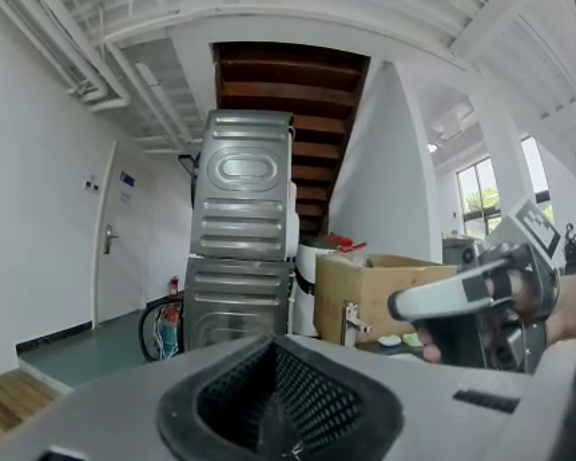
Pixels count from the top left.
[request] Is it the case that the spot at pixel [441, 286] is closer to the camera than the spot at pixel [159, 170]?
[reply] yep
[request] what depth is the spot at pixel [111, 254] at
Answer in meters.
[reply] roughly 1.86 metres
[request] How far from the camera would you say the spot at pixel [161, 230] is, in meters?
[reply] roughly 3.01 metres
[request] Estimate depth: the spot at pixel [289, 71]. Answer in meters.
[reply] roughly 1.46 metres
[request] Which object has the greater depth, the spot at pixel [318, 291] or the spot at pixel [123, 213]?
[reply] the spot at pixel [123, 213]
